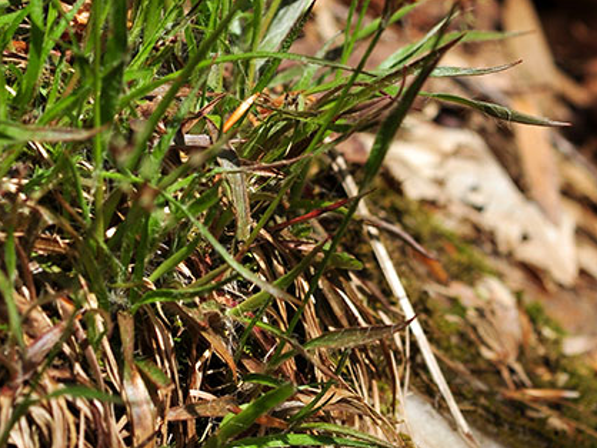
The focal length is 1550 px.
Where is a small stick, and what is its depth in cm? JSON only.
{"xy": [403, 300], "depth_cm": 34.3}
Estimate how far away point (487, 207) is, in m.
0.460
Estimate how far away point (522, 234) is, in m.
0.457
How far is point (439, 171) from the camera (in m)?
0.459
